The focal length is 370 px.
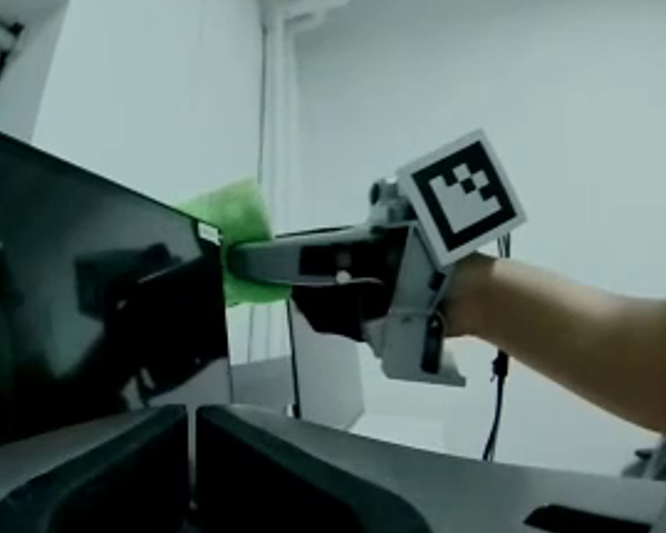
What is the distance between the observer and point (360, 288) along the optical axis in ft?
0.88

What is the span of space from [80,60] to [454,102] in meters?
1.70

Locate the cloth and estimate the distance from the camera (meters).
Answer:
(236, 214), 0.267 meters

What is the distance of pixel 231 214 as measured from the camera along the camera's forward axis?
0.876ft

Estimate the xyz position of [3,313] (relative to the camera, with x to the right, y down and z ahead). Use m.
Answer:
(-0.108, 0.020, 0.093)

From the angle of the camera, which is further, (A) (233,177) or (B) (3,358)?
(A) (233,177)

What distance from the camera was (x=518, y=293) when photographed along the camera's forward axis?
0.25 m

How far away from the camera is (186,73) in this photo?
1007mm

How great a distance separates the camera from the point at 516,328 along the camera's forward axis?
0.25 m

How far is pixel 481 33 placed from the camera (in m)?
1.85

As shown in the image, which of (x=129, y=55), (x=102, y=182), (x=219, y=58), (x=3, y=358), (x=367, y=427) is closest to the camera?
(x=3, y=358)

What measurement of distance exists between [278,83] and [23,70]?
1.26 meters

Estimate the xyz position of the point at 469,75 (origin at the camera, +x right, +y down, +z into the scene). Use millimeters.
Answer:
(730, -913, 1825)

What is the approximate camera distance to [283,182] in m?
1.60

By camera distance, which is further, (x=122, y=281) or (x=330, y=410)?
(x=330, y=410)

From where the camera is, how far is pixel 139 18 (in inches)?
30.19

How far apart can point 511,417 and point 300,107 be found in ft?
5.71

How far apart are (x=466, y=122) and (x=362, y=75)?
57.9cm
